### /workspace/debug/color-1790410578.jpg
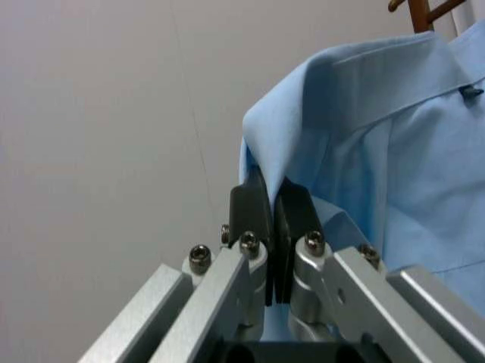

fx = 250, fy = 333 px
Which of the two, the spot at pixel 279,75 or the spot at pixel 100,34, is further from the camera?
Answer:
the spot at pixel 279,75
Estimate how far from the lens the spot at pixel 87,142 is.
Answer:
~57.8 cm
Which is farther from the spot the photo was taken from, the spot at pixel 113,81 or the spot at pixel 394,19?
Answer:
the spot at pixel 394,19
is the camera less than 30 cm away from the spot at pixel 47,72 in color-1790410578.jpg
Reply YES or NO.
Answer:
NO
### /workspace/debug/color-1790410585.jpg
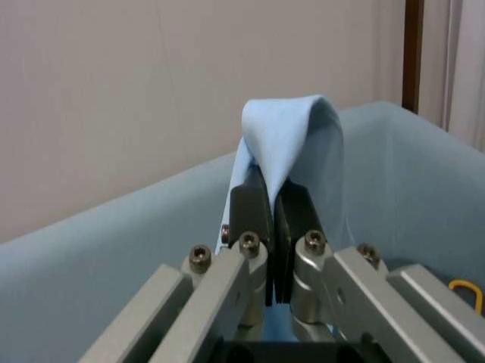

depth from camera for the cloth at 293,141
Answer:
~12.2 cm
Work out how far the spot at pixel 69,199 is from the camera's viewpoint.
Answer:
~59.9 cm
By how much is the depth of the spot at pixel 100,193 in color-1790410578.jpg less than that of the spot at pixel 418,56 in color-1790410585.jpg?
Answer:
15.8 cm
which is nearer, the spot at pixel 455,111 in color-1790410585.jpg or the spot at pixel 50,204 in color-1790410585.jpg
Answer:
the spot at pixel 50,204 in color-1790410585.jpg
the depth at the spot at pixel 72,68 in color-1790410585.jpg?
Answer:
~54.4 cm
